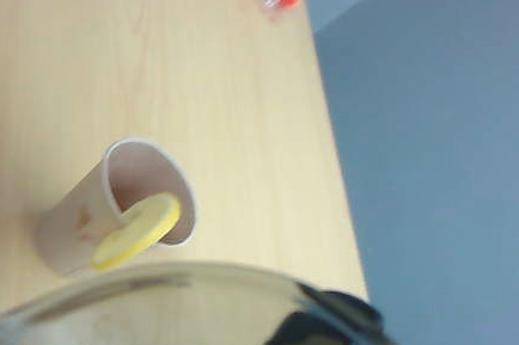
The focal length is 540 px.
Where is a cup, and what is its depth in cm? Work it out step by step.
Position in the image: (134, 171)
Opposite edges: (41, 220), (188, 182)
Span in pixels = √((188 - 41)² + (220 - 182)²) = 152 px
Physical span ≈ 10.3 cm
Distance from the camera = focal length × physical span / span in pixels = 540 × 10.3 / 152 = 36.6 cm
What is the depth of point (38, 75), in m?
0.433
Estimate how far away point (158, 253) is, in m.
0.461
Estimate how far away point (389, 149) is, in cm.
201.7
